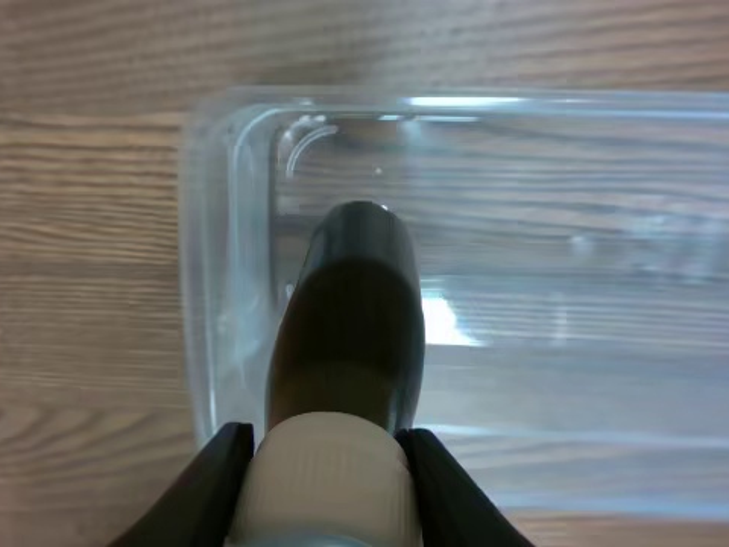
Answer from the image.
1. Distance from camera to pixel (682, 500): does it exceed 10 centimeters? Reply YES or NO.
YES
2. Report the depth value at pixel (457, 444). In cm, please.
about 28.5 centimeters
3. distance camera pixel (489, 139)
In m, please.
about 0.227 meters
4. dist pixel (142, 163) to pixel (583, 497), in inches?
about 12.1 inches
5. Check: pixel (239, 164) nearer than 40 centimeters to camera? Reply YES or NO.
YES
